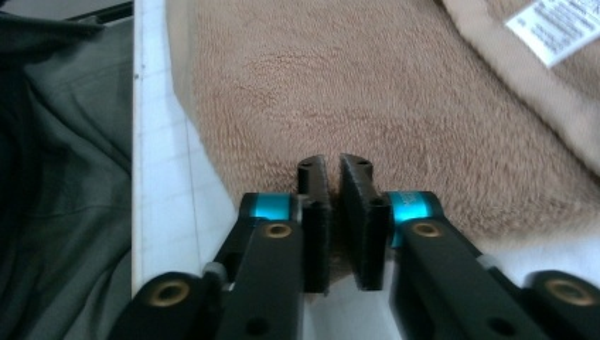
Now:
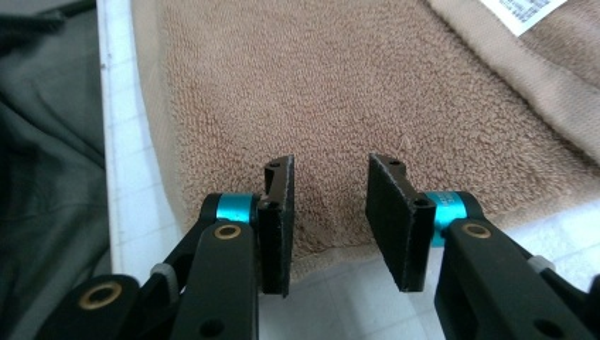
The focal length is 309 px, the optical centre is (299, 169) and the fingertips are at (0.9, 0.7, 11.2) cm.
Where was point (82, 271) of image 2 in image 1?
[102, 272]
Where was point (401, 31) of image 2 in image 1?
[427, 57]
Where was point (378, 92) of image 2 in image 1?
[403, 116]
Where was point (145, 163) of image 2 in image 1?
[169, 173]
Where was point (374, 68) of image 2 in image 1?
[398, 92]
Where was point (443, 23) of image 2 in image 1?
[471, 50]
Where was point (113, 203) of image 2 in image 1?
[138, 209]
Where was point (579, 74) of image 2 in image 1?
out of view
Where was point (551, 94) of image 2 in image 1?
[583, 128]
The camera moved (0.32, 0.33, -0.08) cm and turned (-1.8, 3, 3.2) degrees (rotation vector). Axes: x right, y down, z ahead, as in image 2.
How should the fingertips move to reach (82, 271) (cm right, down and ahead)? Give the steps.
Same point in image 1: (102, 272)
Lens distortion: small
Corrected for the turn = (102, 272) rotated by (1.8, -3, -3.2) degrees = (87, 276)
Shift in x = 87 - 82 = 5 px, too small to triangulate
Estimated depth ≈ 20.9 cm
Right of the camera ≈ -14.8 cm
Down from the camera ≈ 7.0 cm
From the fingertips = (right, down, depth) - fingertips = (-14.8, 7.0, 20.9) - (0.9, 0.7, 11.2) = (-15.7, 6.3, 9.7) cm
Between the fingers? no
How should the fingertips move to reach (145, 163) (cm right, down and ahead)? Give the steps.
Same point in image 1: (169, 173)
Lens distortion: small
Corrected for the turn = (169, 173) rotated by (1.8, -3, -3.2) degrees = (150, 171)
Shift in y = 171 - 163 = 8 px, too small to triangulate
Estimated depth ≈ 13.3 cm
Right of the camera = (x - centre x) · depth / focal length = (145 - 299) · 13.3 / 309 = -6.6 cm
Down from the camera = (y - centre y) · depth / focal length = (163 - 169) · 13.3 / 309 = -0.3 cm
From the fingertips = (right, down, depth) - fingertips = (-6.6, -0.3, 13.3) - (0.9, 0.7, 11.2) = (-7.5, -1.0, 2.1) cm
Between the fingers? no
